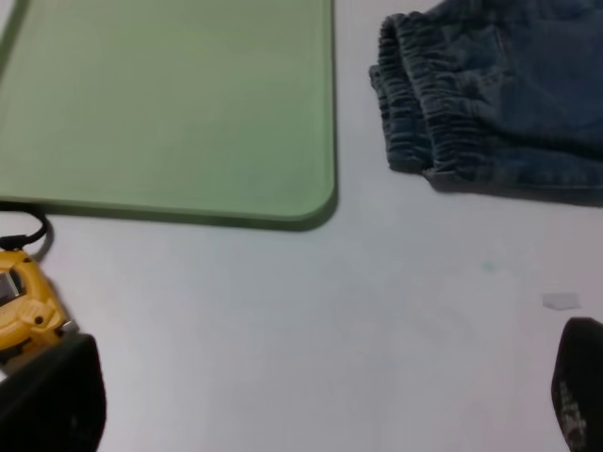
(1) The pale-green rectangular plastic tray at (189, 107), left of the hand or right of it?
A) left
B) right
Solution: A) left
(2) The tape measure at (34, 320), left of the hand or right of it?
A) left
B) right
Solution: A) left
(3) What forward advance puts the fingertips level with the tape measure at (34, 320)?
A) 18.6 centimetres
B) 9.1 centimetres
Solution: A) 18.6 centimetres
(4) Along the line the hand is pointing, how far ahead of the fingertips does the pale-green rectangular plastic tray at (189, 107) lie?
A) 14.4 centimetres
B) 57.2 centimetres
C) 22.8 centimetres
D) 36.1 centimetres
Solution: D) 36.1 centimetres
